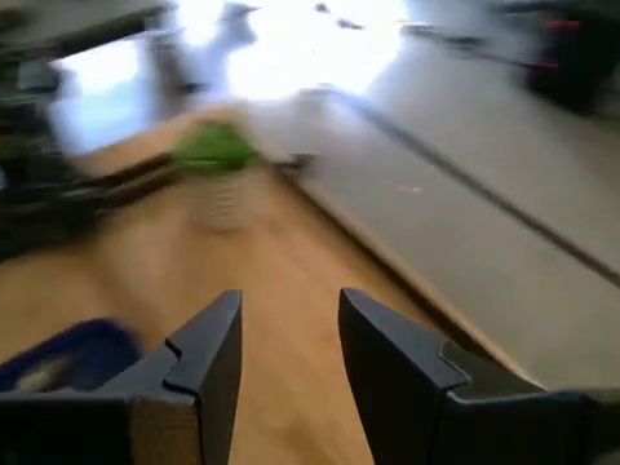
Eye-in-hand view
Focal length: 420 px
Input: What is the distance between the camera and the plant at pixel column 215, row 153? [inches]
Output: 25.7 inches
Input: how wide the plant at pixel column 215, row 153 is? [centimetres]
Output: 11.8 centimetres
